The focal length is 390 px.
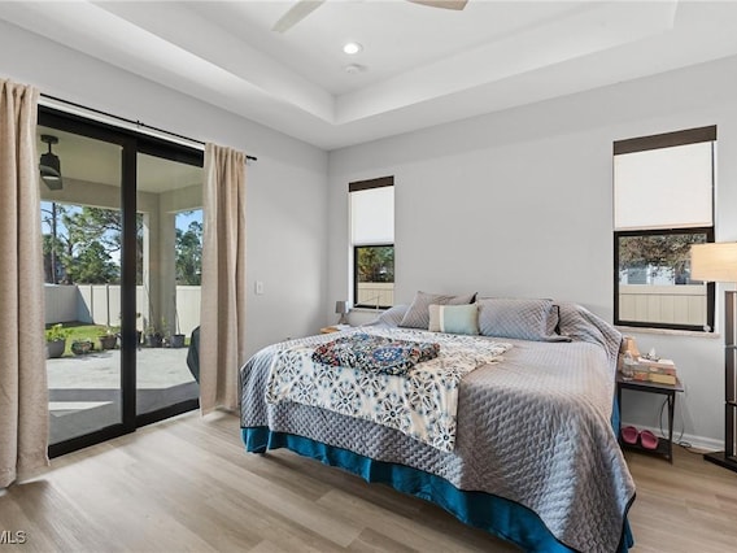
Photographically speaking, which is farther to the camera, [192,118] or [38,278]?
[192,118]

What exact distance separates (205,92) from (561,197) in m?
3.05

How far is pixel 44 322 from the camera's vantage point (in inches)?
89.6

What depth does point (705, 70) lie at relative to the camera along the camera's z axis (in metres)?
2.83

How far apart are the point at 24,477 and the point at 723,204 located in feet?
15.6

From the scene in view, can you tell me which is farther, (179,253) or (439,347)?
(179,253)

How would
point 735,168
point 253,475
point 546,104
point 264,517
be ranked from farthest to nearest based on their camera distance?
point 546,104, point 735,168, point 253,475, point 264,517

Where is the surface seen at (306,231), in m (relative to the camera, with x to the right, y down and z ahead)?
(-0.70, -0.50, 4.37)

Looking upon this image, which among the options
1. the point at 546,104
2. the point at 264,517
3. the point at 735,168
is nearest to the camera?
the point at 264,517

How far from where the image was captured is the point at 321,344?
8.18 feet

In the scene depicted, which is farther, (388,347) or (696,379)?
(696,379)

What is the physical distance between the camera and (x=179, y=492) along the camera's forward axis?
2089 millimetres

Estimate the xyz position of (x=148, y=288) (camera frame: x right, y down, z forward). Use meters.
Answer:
(-1.78, 0.10, 3.07)

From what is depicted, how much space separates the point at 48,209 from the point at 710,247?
4.19 meters

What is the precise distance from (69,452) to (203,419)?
2.98 feet

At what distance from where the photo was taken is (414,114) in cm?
359

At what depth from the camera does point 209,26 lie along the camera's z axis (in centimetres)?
262

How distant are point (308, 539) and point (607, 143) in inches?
134

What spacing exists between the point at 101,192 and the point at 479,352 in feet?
9.23

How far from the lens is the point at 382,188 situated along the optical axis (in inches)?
170

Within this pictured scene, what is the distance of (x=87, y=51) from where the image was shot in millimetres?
2488

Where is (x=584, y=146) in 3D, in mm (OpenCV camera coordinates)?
(1737, -1052, 3229)

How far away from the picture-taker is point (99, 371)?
2.77 metres
